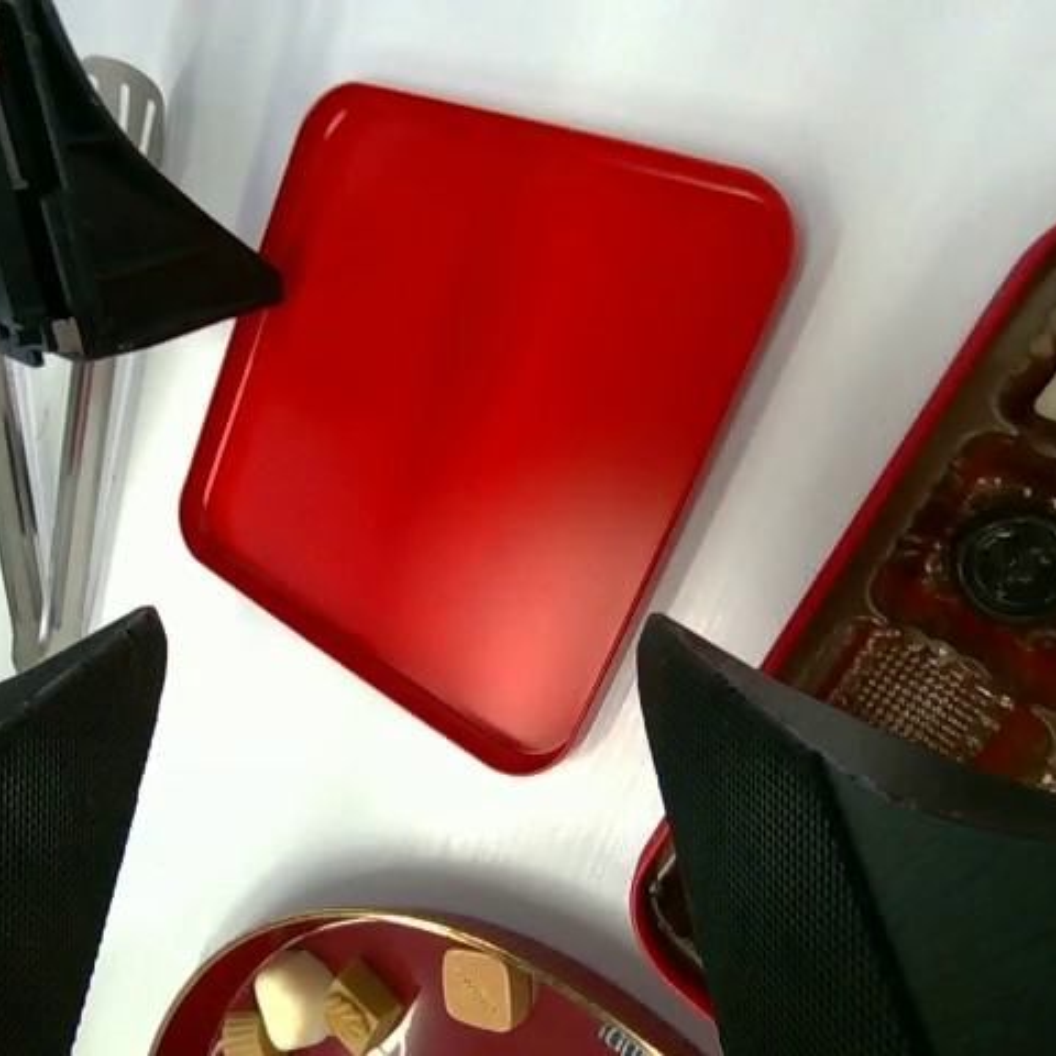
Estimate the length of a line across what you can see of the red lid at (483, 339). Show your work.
Real size: about 19.1 cm
Edge pixels: (341, 659), (576, 133)
Size in the image = sqrt((576 - 341)^2 + (659 - 133)^2) = 576 px
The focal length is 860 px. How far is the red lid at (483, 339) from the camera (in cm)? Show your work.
Distance from the camera = focal length * real size / size in the image = 860 * 19.1 / 576 = 28.5 cm
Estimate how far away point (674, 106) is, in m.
0.245
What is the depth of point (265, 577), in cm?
33.8
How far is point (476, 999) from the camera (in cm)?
26.9
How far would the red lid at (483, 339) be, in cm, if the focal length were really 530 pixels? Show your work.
Distance from the camera = focal length * real size / size in the image = 530 * 19.1 / 576 = 17.6 cm
